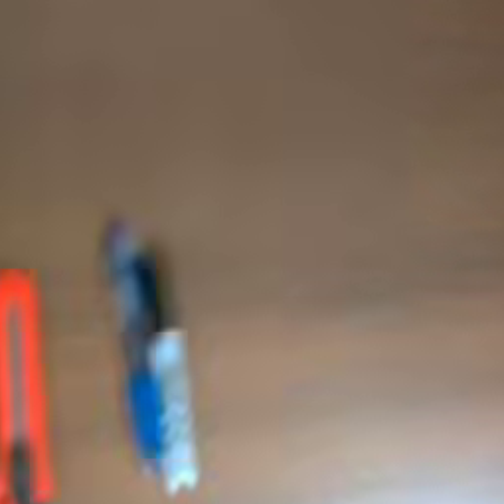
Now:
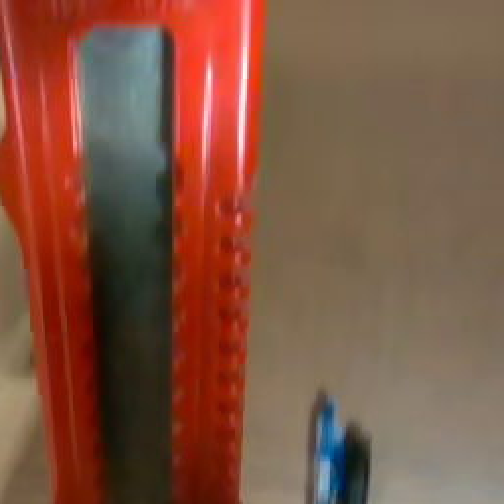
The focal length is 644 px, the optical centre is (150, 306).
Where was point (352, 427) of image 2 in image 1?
[151, 240]
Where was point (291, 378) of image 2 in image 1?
[74, 209]
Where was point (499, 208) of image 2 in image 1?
[234, 6]
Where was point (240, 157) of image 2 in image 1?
moved
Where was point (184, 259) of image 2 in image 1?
moved
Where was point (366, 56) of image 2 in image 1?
out of view
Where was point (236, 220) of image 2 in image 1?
moved
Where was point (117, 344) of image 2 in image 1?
moved
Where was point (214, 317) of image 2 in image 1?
moved
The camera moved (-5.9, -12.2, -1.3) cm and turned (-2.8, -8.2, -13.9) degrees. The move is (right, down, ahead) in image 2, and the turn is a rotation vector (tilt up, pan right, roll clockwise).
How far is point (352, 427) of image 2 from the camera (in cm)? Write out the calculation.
Match in image 1: (151, 240)
Lens distortion: small
Without the rotation = (151, 240) rotated by (2.8, 8.2, 13.9) degrees = (263, 221)
Shift in y = 221 − 427 = -206 px
Pixels from centre = 221 − 306 = -85 px
Depth = (focal length × move down − pixels from centre × move ahead) / shift = (644 × (-12.2) − (-85) × (-1.3)) / (-206) = (-7856.8 − 110.5) / (-206) = -7967.3 / (-206) = 38.7 cm
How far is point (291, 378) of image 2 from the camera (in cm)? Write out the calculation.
Match in image 1: (74, 209)
Lens distortion: small
Without the rotation = (74, 209) rotated by (2.8, 8.2, 13.9) degrees = (195, 173)
Shift in y = 173 − 378 = -205 px
Pixels from centre = 173 − 306 = -133 px
Depth = (focal length × move down − pixels from centre × move ahead) / shift = (644 × (-12.2) − (-133) × (-1.3)) / (-205) = (-7856.8 − 172.9) / (-205) = -8029.7 / (-205) = 39.2 cm
